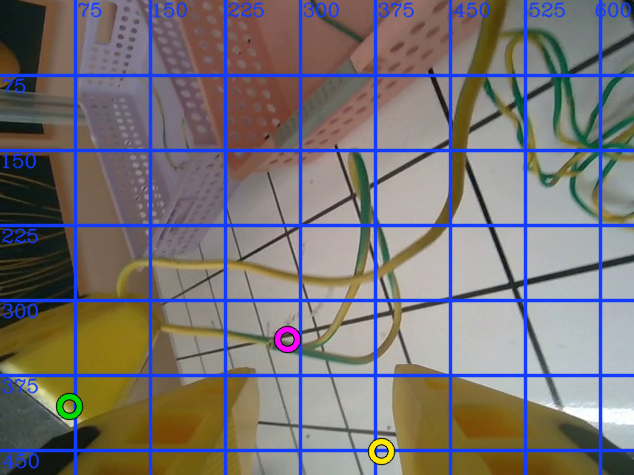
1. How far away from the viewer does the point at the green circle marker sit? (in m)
0.114 metres.
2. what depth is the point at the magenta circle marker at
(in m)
0.426 metres.
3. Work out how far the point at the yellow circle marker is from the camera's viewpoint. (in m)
0.344 metres.
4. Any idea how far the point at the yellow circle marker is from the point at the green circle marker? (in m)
0.298 metres.
